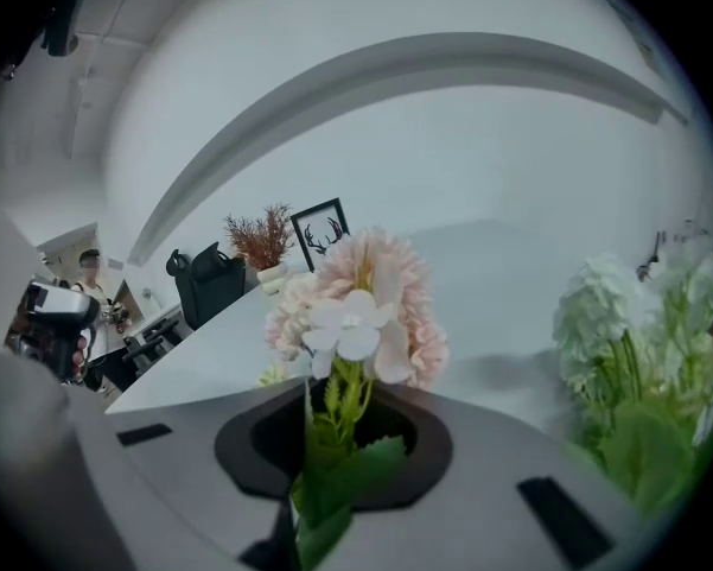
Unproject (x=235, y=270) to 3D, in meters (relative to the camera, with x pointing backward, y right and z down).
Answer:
(-0.761, -0.585, -0.079)

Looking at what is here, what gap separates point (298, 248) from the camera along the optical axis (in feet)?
2.667

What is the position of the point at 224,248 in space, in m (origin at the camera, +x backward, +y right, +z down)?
(-0.941, -0.812, -0.236)

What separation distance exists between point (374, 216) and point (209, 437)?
2.581ft

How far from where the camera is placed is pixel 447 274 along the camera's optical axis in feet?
1.043

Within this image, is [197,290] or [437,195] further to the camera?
[197,290]

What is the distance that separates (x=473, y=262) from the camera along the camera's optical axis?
0.330m

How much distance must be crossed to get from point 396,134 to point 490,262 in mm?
620

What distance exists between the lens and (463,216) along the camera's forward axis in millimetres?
664

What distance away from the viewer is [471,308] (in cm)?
21.6

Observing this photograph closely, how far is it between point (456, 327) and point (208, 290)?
3.864 feet

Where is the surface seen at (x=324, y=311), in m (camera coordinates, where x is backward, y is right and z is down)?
(-0.090, -0.016, 0.013)

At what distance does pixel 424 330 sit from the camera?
10.4 centimetres

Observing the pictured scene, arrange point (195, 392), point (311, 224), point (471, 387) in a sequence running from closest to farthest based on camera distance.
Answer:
point (471, 387) → point (195, 392) → point (311, 224)

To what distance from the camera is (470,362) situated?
5.78 inches

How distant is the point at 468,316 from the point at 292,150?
89.9 cm

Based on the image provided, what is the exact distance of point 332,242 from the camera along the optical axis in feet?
1.627

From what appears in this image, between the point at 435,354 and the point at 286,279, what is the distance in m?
0.503

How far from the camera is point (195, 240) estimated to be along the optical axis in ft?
3.179

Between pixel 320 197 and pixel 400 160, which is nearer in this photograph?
pixel 400 160

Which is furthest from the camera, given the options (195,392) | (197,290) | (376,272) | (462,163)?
(197,290)

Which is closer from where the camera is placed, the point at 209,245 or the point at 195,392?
the point at 195,392

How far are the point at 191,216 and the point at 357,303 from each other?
1.457 m
